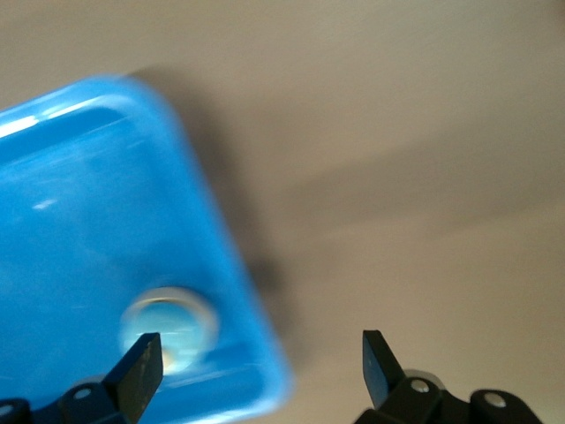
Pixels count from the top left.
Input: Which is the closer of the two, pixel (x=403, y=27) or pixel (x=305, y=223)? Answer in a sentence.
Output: It's pixel (x=403, y=27).
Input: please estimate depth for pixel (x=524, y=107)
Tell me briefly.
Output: 20.8 centimeters or so.
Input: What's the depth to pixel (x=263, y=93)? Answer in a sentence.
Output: Pixel (x=263, y=93) sits about 20.5 centimeters away.
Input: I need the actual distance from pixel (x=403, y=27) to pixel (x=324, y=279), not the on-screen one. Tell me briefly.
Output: approx 17.1 centimeters
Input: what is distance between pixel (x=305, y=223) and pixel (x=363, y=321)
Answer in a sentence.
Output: They're about 9.9 centimeters apart.
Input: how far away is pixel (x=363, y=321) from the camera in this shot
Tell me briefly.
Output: Estimated at 27.1 centimeters.
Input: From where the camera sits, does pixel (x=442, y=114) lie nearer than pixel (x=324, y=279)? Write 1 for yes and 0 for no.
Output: 1
